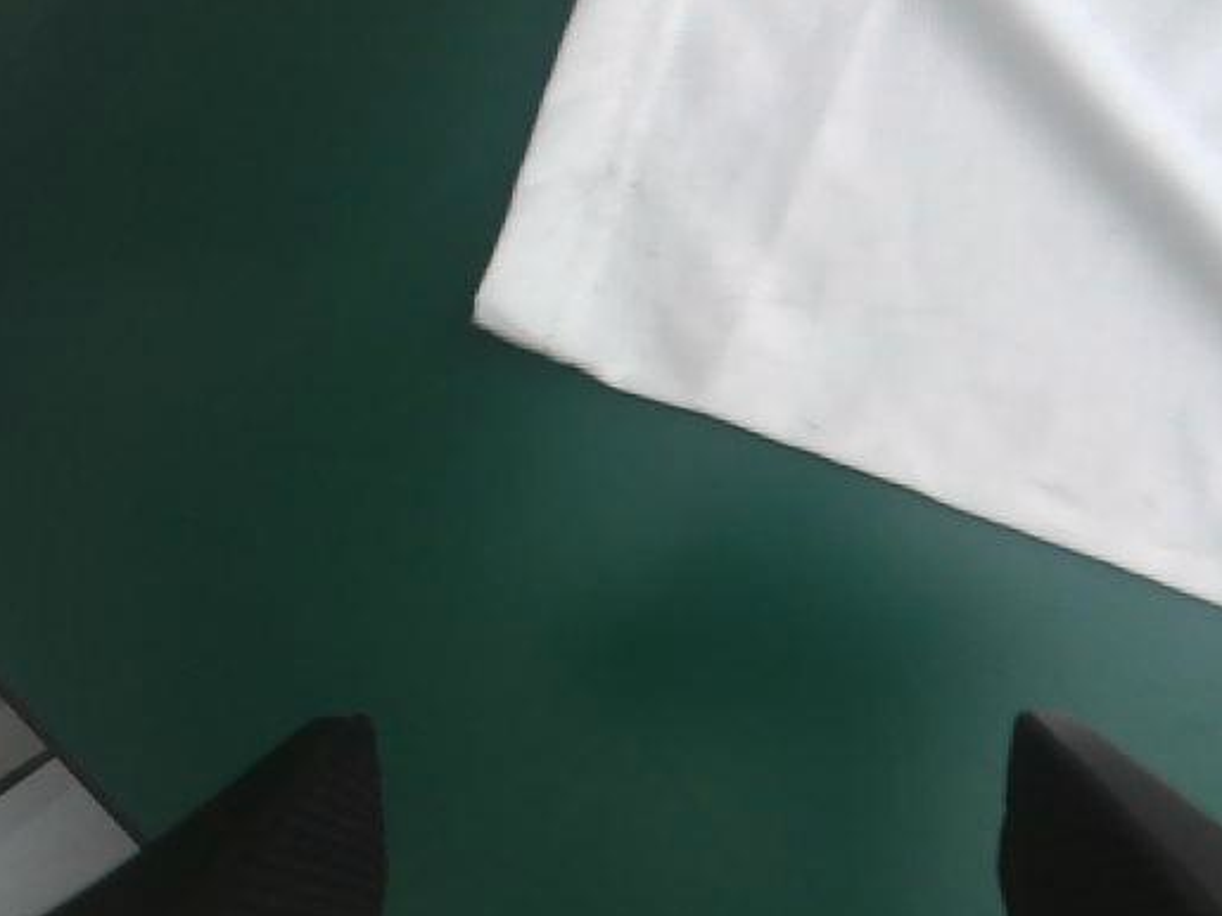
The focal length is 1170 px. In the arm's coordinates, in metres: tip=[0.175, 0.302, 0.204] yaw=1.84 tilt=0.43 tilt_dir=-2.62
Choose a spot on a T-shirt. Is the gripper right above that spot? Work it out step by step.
T-shirt: pixel (983, 262)
Spot straight below the gripper: (737, 683)
Offset right in the image ~ 0.046 m
Offset up in the image ~ 0.084 m
Image right, in the arm's axes = (cos(yaw), sin(yaw)) = (cos(1.84), sin(1.84)) = (-0.266, 0.964)
Image up, in the arm's axes = (-sin(yaw), cos(yaw)) = (-0.964, -0.266)
Move = offset right * image right + offset up * image up = 0.046 * (-0.266, 0.964) + 0.084 * (-0.964, -0.266) = (-0.093, 0.022) m
Goal = tip + move = (0.175, 0.302) + (-0.093, 0.022) = (0.082, 0.324) m
Length of the move = sqrt((-0.093)**2 + 0.022**2) = 0.096 m
Lined up (within 0.02 m)? 0.096 >= 0.02, so no
